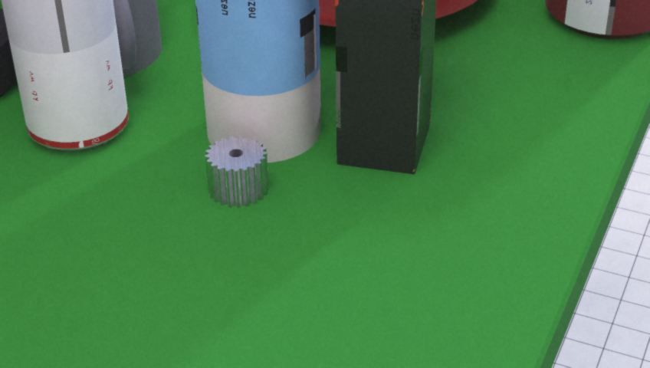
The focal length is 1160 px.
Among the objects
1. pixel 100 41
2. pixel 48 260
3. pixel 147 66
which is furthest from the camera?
pixel 147 66

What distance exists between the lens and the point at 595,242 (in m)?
0.552

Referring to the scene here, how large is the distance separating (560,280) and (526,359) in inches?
2.11

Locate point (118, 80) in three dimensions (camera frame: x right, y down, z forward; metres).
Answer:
(-0.105, -0.053, 0.590)

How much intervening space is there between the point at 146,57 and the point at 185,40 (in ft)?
0.119

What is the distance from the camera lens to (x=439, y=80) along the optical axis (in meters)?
0.649

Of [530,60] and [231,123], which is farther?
[530,60]

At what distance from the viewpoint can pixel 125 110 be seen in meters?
0.605

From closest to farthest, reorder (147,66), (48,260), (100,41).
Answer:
(48,260) → (100,41) → (147,66)

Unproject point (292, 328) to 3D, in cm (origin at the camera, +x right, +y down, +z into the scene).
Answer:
(-1.4, 6.1, 48.9)

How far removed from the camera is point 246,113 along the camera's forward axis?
1.869ft

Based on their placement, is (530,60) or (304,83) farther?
(530,60)

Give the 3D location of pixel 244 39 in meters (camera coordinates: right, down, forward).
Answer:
(-0.038, -0.068, 0.545)

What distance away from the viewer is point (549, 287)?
508mm

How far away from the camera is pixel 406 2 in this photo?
521mm

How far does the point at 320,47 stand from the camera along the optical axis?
681mm

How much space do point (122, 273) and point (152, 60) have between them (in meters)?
0.185

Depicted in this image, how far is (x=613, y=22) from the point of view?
671mm

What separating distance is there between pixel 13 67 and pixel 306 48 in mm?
181

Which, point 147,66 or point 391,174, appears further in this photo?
point 147,66

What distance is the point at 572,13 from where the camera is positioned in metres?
0.679

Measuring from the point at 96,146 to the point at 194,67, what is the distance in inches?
3.69

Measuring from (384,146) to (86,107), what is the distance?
150 mm
